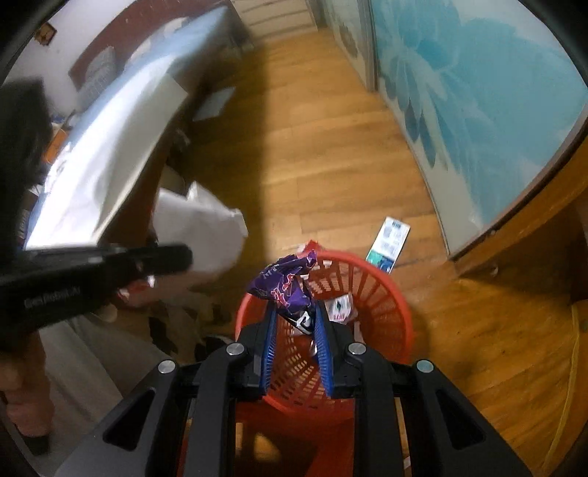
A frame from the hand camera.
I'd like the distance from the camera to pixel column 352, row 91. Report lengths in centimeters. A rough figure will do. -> 80 cm
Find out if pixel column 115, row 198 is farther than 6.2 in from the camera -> Yes
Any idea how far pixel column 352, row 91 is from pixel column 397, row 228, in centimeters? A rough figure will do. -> 68 cm
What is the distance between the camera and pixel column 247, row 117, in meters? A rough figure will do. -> 0.93 m
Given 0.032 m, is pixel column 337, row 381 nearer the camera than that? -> No
